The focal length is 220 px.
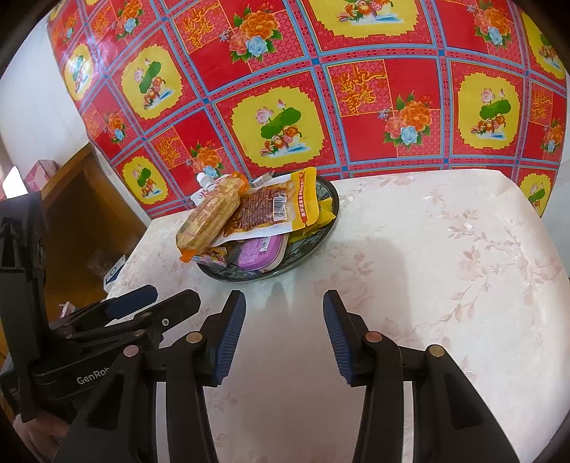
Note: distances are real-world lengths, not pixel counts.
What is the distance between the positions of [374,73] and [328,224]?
0.586ft

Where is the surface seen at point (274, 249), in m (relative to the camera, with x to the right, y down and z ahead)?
(-0.009, 0.009, 0.178)

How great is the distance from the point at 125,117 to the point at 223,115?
0.635 ft

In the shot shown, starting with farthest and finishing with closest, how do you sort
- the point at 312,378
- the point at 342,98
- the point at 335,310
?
the point at 342,98, the point at 312,378, the point at 335,310

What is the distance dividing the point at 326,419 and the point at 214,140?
1.111 ft

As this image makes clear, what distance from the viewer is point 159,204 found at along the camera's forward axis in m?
0.404

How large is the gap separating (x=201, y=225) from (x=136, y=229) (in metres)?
0.406

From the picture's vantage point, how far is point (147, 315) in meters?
0.107

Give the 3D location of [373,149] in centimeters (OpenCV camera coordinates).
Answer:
(11.1, -11.4, 24.7)

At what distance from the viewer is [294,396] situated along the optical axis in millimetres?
123

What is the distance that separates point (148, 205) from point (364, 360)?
494 mm

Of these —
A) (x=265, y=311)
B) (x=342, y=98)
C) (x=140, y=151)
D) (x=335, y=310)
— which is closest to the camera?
(x=335, y=310)

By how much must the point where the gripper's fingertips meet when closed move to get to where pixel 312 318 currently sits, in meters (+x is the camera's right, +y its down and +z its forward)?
(0.019, 0.025, 0.033)

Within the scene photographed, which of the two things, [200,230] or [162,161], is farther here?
[162,161]

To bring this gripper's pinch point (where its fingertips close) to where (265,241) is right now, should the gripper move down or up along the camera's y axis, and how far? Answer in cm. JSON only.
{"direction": "up", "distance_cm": 3.4}

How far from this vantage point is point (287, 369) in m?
0.138

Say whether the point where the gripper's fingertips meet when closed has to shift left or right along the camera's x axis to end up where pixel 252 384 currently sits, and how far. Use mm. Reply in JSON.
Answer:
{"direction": "left", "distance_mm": 26}

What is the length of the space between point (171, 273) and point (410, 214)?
29.2 centimetres

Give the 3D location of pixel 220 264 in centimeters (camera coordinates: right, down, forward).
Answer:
(-6.2, 2.4, 20.1)

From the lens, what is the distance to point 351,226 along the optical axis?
0.696ft

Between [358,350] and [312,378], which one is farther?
[312,378]

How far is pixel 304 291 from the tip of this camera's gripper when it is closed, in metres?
0.055

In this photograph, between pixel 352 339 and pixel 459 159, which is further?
pixel 459 159

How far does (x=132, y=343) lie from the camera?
0.078 m

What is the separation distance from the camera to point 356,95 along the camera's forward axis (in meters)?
0.201

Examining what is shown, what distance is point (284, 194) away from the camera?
19.8 centimetres

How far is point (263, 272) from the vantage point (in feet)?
0.609
